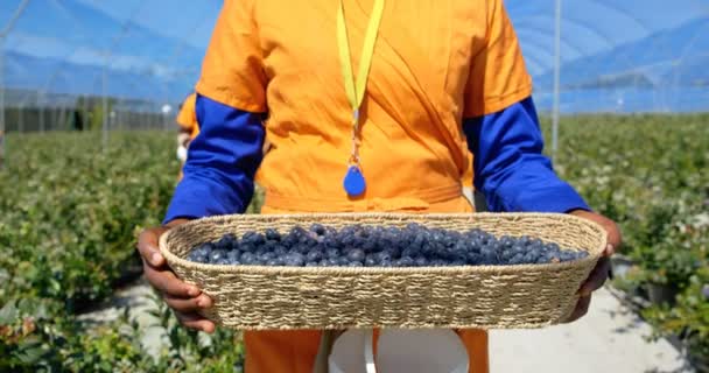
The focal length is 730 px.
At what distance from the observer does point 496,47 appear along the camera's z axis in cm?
144

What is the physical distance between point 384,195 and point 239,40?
1.34ft

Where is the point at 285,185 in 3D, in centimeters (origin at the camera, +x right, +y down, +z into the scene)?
(-13, 0, 138)

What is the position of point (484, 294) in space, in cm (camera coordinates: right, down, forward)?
(19, 16, 106)

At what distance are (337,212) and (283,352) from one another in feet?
0.91

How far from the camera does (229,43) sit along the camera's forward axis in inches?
56.1

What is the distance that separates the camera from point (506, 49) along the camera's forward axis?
1.46 metres

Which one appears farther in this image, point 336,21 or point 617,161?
point 617,161

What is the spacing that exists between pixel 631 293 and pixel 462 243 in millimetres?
3928

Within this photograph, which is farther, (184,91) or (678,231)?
(184,91)

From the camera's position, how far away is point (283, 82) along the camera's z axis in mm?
1364

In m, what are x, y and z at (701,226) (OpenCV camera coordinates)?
(2.09, 0.24, 4.41)

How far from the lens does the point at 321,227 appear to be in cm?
124

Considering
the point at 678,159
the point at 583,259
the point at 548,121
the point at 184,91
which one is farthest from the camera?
the point at 184,91

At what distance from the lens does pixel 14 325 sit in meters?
2.26

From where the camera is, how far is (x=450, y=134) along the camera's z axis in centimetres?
139

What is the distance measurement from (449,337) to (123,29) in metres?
19.6

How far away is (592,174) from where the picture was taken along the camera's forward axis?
6.64 m

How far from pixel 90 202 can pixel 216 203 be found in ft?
14.3

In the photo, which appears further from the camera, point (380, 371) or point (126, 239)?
point (126, 239)

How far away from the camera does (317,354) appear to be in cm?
123

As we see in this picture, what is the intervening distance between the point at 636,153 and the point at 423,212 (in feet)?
28.5

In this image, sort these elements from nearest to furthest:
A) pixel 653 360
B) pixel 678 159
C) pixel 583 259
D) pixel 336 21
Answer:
pixel 583 259 < pixel 336 21 < pixel 653 360 < pixel 678 159
